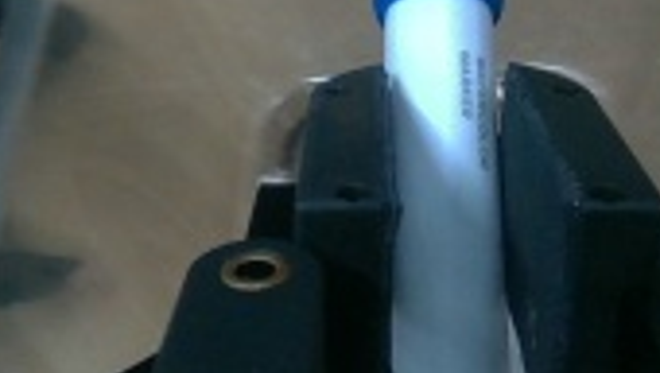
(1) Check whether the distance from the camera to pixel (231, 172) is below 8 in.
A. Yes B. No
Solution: B
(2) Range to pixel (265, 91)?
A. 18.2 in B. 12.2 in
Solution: B
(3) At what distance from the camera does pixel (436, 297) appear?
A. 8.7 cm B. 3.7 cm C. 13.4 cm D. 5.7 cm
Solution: A
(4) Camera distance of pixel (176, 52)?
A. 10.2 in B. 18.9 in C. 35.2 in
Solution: A
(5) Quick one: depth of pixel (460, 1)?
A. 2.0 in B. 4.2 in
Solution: B
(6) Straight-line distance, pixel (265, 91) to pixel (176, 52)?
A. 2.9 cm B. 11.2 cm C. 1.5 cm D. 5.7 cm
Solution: D
